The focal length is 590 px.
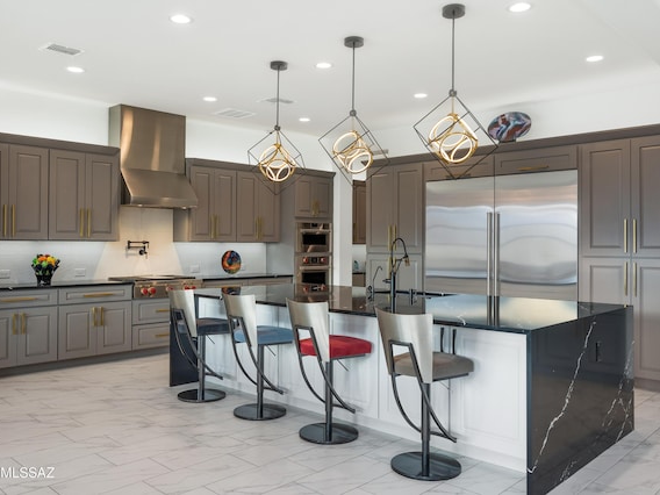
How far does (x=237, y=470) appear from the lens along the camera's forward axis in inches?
130

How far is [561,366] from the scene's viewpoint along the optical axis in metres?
3.17

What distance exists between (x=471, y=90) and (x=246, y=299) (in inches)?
129

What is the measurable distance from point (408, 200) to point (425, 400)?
4341 mm

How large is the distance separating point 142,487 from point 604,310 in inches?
112

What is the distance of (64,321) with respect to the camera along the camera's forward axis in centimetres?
590

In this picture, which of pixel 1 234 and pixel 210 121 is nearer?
pixel 1 234

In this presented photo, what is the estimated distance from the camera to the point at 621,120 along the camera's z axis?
18.5 feet

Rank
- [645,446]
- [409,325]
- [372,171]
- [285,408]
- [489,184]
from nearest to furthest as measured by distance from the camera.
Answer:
1. [409,325]
2. [645,446]
3. [285,408]
4. [489,184]
5. [372,171]

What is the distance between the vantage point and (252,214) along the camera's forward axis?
7.80 metres

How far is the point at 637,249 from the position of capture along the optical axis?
5333 millimetres

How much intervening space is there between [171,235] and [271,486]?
4.82 metres

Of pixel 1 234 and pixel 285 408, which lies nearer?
pixel 285 408

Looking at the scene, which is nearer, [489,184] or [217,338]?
[217,338]

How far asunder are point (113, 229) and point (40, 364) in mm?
1575

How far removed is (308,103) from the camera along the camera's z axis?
6483 millimetres

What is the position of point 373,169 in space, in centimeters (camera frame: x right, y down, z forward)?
(57, -102, 773)

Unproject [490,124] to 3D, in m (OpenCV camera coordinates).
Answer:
(1.74, -1.33, 6.44)

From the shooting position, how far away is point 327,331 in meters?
3.58

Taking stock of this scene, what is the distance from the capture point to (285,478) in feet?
10.4

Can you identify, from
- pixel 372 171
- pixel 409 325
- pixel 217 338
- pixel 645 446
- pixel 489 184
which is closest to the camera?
pixel 409 325

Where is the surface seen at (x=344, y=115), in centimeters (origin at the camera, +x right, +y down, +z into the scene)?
(17, -158, 709)

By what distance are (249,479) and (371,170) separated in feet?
17.1
